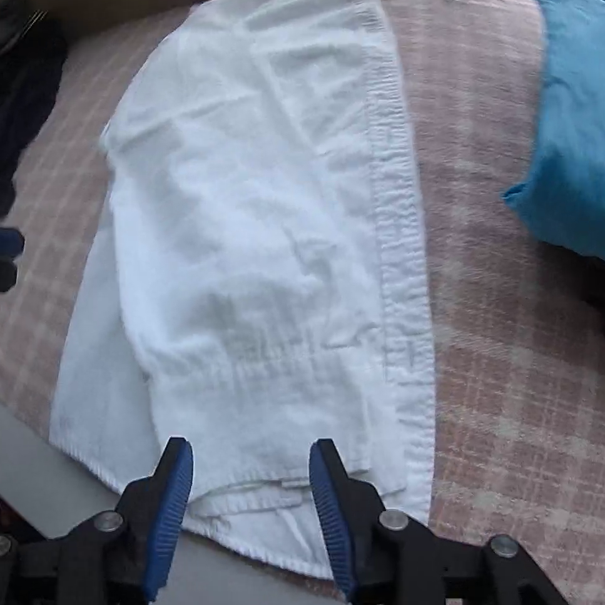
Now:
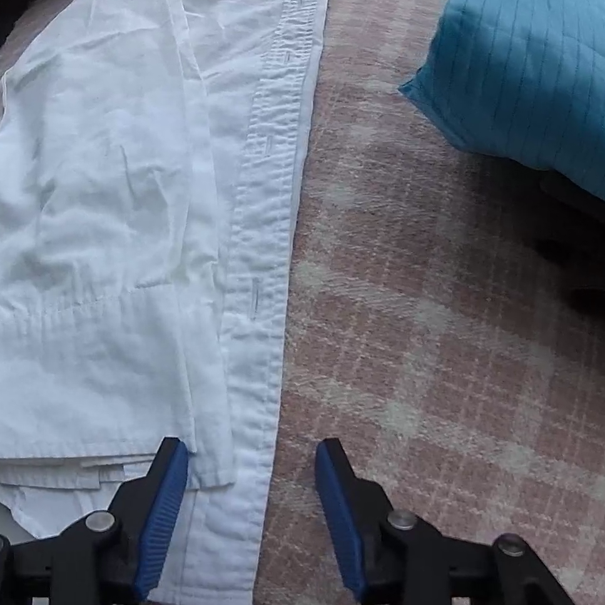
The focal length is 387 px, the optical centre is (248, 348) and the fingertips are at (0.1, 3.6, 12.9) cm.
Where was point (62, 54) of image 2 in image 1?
[173, 120]
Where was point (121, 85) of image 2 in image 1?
[243, 156]
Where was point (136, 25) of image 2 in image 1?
[235, 92]
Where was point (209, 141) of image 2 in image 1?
[345, 221]
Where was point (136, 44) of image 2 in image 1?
[245, 114]
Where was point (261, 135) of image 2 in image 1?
[387, 218]
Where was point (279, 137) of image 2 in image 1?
[403, 221]
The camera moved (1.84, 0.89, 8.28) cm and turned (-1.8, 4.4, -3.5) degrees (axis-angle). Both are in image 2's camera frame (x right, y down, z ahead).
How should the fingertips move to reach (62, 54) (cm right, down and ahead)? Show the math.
Same point in image 1: (173, 120)
Lens distortion: too large to triangulate
Estimated depth: about 18.0 cm
Right of the camera: about -12.5 cm
Down from the camera: about -19.7 cm
From the fingertips = (right, down, depth) - fingertips = (-12.5, -19.7, 18.0) - (0.1, 3.6, 12.9) = (-12.6, -23.3, 5.1) cm
Between the fingers? no
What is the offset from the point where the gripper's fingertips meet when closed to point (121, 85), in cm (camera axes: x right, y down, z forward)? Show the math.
Same point in image 1: (243, 156)
Lens distortion: too large to triangulate
Estimated depth: about 16.8 cm
Right of the camera: about -7.0 cm
Down from the camera: about -14.5 cm
From the fingertips = (right, down, depth) - fingertips = (-7.0, -14.5, 16.8) - (0.1, 3.6, 12.9) = (-7.1, -18.1, 3.9) cm
Between the fingers? no
